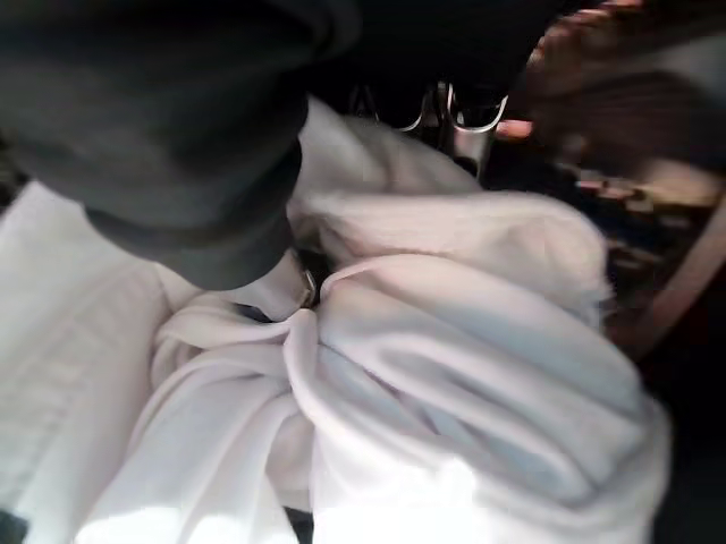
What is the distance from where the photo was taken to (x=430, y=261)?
0.087 m

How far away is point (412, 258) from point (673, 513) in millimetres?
102

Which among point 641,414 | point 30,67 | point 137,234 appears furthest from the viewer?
point 641,414

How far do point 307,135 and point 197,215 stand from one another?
0.146 feet

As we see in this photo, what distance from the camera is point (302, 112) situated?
6.3 cm

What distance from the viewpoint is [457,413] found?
0.077 meters

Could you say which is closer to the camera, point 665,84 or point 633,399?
point 633,399

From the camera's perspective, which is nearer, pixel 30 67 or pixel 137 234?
pixel 30 67

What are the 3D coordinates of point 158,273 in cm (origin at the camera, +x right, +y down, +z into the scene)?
(-5.4, -0.5, 10.4)

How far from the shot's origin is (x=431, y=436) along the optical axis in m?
0.075

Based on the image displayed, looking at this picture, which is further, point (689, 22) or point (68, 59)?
point (689, 22)

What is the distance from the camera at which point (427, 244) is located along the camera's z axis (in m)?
0.089

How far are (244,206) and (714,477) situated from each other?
5.64 inches

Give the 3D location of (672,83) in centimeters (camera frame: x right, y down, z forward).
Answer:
(14.0, -8.8, 15.1)

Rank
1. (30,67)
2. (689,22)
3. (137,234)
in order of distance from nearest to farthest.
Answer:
(30,67) → (137,234) → (689,22)

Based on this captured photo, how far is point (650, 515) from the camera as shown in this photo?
84mm

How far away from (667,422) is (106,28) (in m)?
0.142

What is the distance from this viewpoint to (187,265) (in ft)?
0.237

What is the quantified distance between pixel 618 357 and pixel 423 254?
54 millimetres

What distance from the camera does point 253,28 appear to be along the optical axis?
46mm

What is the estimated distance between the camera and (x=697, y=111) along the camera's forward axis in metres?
0.151

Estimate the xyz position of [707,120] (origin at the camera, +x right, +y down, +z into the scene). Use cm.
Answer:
(15.5, -7.3, 15.1)
